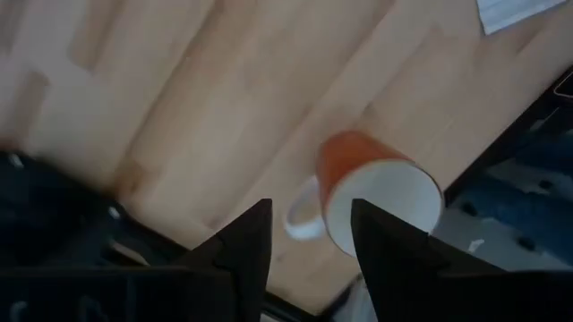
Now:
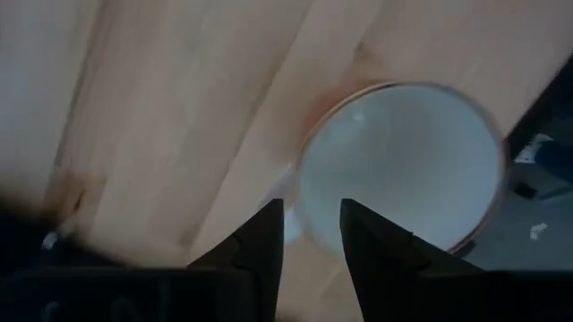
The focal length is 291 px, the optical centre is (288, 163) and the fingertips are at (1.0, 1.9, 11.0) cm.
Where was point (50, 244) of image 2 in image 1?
[116, 213]
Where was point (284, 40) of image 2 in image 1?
[318, 90]
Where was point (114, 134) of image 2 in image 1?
[176, 140]
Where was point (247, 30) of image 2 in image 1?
[294, 80]
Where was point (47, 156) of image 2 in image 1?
[118, 148]
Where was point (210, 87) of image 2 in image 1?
[258, 115]
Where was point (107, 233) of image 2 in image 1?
[155, 211]
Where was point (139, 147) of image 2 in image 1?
[193, 152]
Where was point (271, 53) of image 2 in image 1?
[307, 98]
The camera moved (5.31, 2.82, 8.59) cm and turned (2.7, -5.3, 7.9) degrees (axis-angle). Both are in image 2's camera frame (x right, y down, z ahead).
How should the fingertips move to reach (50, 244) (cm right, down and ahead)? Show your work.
Match in image 1: (116, 213)
Lens distortion: small
Without the rotation = (116, 213) rotated by (-2.7, 5.3, -7.9) degrees = (158, 245)
Parallax in x = 158 - 50 = 108 px
Pixels from centre = 158 - 288 = -130 px
Depth = (focal length * move right - pixels from centre * move ahead) / parallax = (291 * 5.31 - (-130) * 8.59) / 108 = (1545.21 - (-1116.7)) / 108 = 2661.91 / 108 = 24.6 cm
Right of the camera ≈ -20.4 cm
Down from the camera ≈ 7.0 cm
Offset = (right, down, depth) - fingertips = (-20.4, 7.0, 24.6) - (1.0, 1.9, 11.0) = (-21.4, 5.1, 13.6) cm
Between the fingers? no
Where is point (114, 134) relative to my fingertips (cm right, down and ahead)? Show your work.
Match in image 1: (176, 140)
Lens distortion: small
Without the rotation = (176, 140) rotated by (-2.7, 5.3, -7.9) degrees = (205, 167)
Parallax in x = 205 - 114 = 91 px
Pixels from centre = 205 - 288 = -83 px
Depth = (focal length * move right - pixels from centre * move ahead) / parallax = (291 * 5.31 - (-83) * 8.59) / 91 = (1545.21 - (-712.97)) / 91 = 2258.18 / 91 = 24.8 cm
Right of the camera ≈ -15.0 cm
Down from the camera ≈ -2.5 cm
Offset = (right, down, depth) - fingertips = (-15.0, -2.5, 24.8) - (1.0, 1.9, 11.0) = (-16.0, -4.4, 13.8) cm
Between the fingers? no
